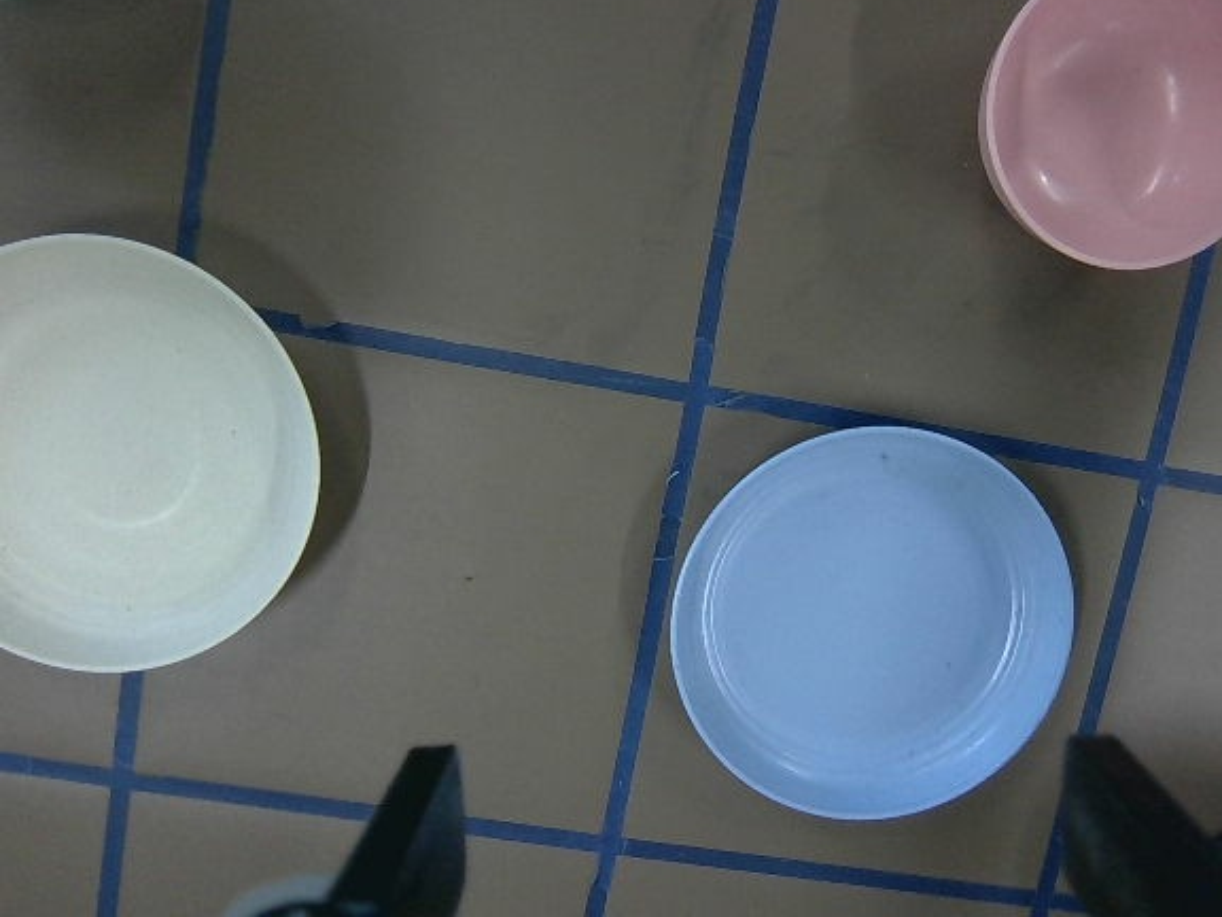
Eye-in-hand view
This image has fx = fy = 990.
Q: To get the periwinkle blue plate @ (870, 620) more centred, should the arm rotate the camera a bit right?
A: yes
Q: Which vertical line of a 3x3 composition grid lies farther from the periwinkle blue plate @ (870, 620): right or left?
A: left
